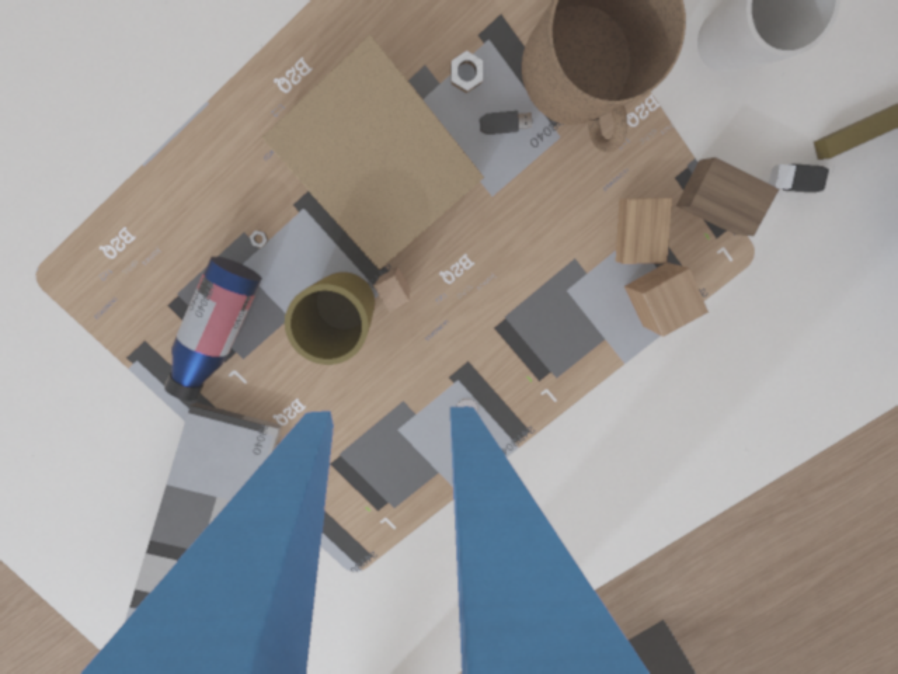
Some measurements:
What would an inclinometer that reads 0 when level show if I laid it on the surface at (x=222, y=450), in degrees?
About 13°

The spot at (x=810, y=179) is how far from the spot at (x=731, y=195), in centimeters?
About 8 centimetres

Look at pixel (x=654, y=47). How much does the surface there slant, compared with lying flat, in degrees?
About 90°

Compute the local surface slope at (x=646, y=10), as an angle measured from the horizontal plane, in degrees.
About 90°

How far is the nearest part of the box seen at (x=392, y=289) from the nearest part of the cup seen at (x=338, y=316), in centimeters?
About 1 centimetre

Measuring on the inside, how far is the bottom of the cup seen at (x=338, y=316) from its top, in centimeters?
About 9 centimetres

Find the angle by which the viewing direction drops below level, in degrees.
About 76°

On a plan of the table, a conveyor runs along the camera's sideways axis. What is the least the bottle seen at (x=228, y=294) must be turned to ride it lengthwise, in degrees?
About 62°

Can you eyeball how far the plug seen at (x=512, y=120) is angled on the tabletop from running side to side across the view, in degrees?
About 5°

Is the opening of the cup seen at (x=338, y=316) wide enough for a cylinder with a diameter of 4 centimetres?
Yes

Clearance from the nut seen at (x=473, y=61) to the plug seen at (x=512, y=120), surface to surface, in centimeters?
About 2 centimetres

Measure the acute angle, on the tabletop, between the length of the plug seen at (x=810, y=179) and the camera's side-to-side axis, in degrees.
About 4°

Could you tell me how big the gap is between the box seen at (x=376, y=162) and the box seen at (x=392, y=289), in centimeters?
About 1 centimetre

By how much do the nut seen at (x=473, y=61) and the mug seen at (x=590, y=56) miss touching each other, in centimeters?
About 4 centimetres

